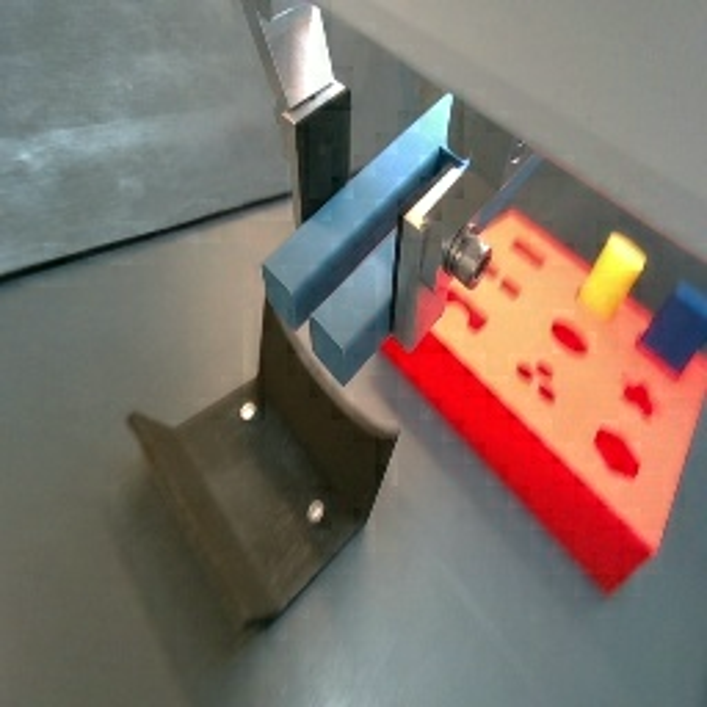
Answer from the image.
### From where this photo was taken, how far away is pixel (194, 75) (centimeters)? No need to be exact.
44

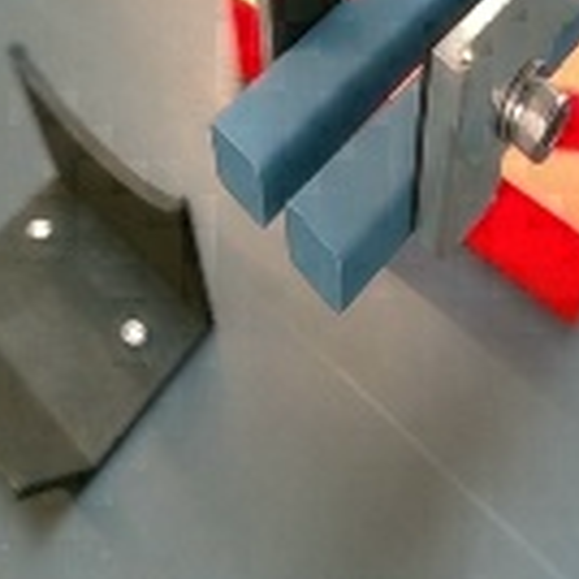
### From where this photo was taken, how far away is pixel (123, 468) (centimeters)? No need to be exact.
31

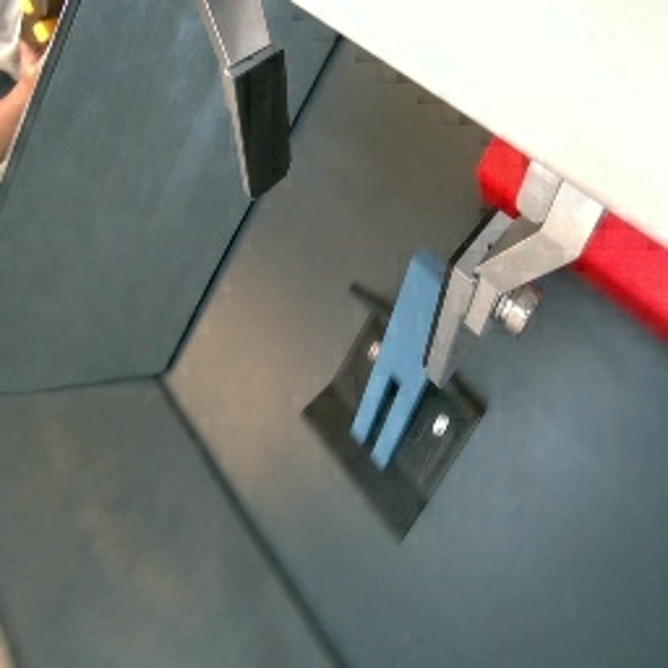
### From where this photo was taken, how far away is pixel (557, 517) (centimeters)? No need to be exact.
32

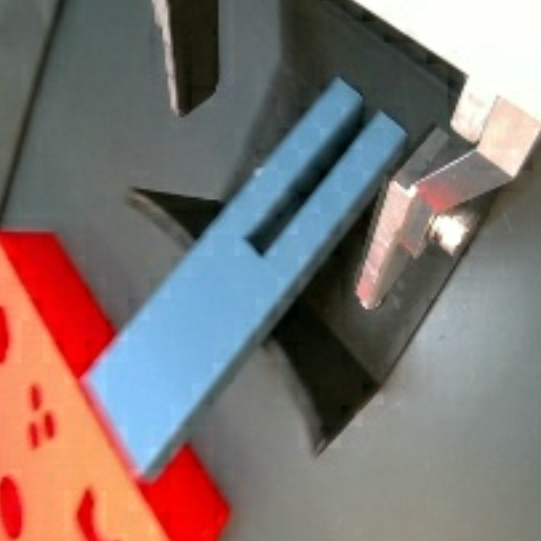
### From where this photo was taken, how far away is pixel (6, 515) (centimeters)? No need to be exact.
31

